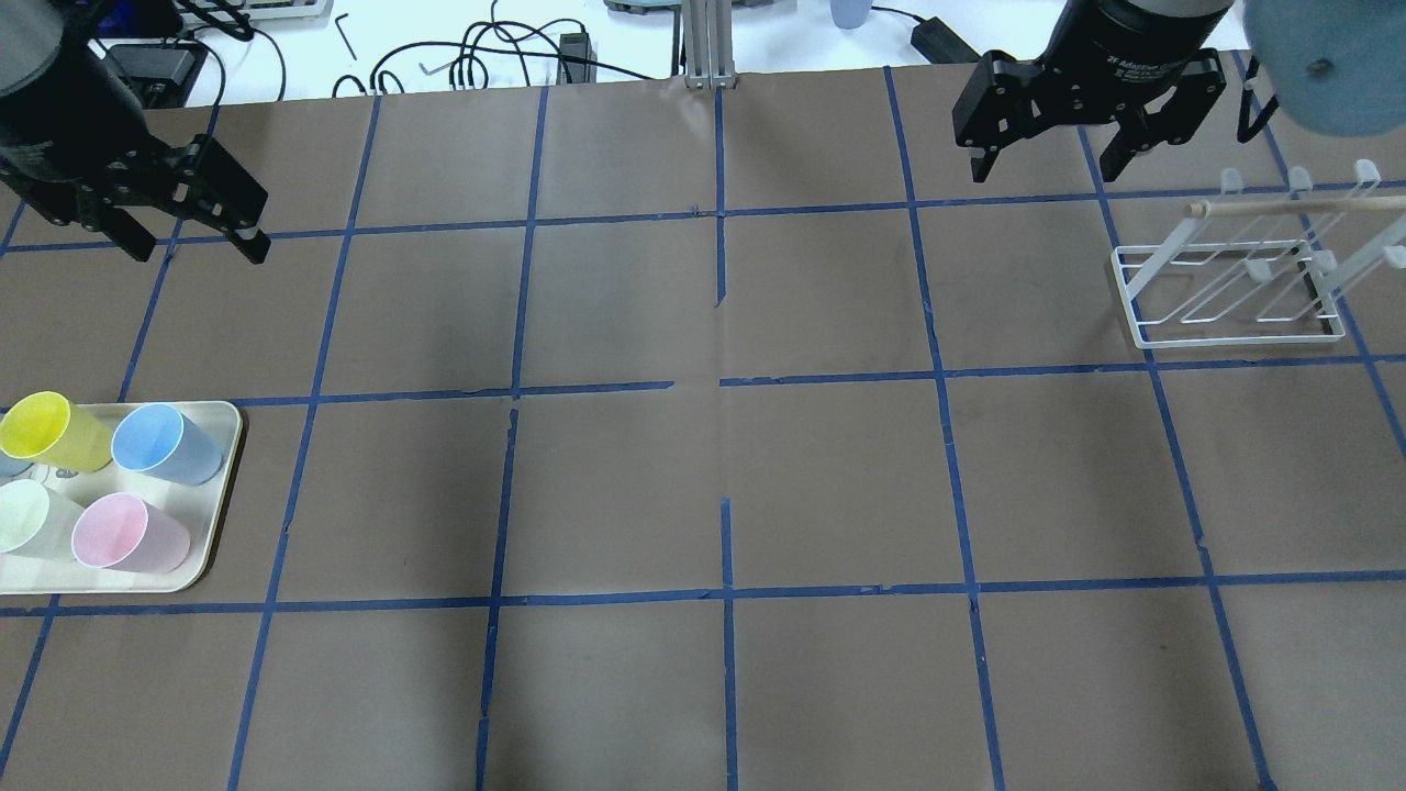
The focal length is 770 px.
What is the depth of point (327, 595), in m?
0.804
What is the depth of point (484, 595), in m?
0.799
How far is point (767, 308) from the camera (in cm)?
91.9
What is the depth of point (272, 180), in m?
1.045
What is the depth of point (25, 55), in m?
0.391
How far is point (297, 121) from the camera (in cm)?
109.3
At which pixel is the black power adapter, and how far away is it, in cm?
(933, 39), 116.3 cm
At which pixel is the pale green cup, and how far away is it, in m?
(35, 520), 0.791 m
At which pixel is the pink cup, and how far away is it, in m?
(121, 531), 0.810 m
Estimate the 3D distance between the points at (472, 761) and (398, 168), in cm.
75.2
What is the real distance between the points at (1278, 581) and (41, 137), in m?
1.046
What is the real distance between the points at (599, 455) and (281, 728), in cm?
41.0
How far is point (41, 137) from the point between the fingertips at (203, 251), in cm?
14.9
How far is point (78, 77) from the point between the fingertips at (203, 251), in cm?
15.7
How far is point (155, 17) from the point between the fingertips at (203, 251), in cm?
16.2
